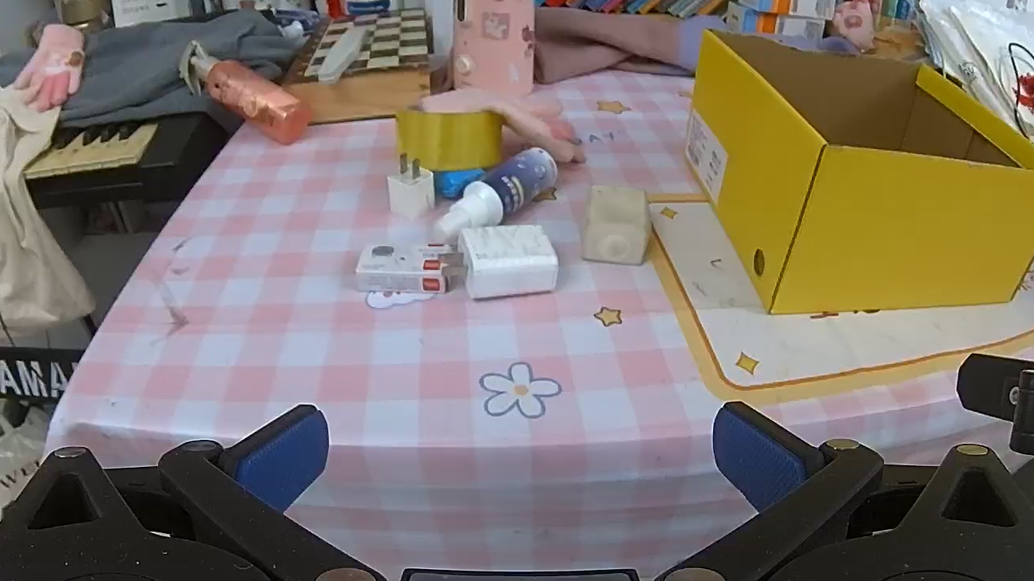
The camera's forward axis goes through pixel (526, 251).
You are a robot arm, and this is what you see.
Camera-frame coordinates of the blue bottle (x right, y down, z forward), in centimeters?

[-1.3, -5.0, 40.1]

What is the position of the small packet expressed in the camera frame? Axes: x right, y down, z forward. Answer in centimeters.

[-7.0, 0.4, 34.9]

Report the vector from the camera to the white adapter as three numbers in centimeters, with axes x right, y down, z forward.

[-0.8, -0.1, 34.2]

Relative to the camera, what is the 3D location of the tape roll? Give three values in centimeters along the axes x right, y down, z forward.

[-5.2, -9.0, 42.2]

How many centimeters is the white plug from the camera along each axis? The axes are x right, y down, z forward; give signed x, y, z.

[-7.9, -4.9, 41.1]

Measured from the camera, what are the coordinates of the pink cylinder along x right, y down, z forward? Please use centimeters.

[-2.8, -23.9, 54.8]

